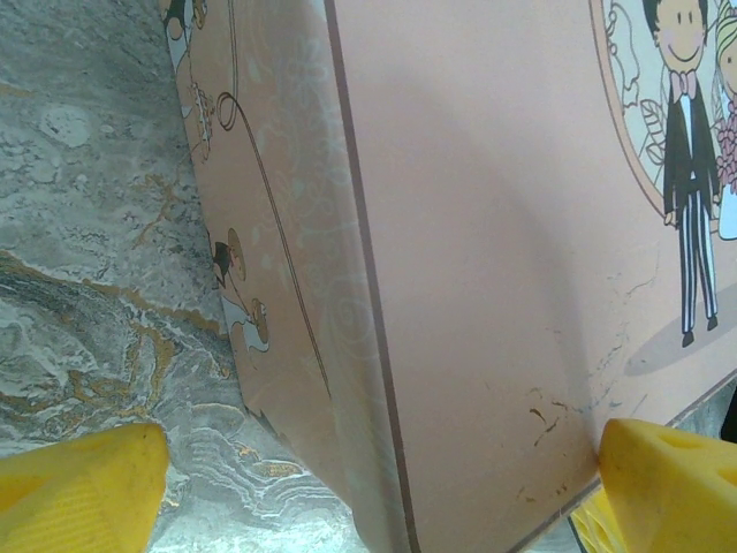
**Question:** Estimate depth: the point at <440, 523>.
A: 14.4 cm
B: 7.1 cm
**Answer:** B

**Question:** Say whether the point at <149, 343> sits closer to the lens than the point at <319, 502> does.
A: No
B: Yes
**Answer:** B

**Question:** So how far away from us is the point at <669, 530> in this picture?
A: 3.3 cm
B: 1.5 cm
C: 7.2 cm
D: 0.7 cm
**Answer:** C

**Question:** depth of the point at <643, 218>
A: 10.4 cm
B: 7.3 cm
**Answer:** A

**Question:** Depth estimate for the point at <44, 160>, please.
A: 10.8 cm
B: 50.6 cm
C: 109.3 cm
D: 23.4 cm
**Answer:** A

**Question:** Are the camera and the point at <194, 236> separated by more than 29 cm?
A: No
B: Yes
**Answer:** A

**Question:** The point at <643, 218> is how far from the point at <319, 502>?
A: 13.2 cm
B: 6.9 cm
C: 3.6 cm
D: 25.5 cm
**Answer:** A

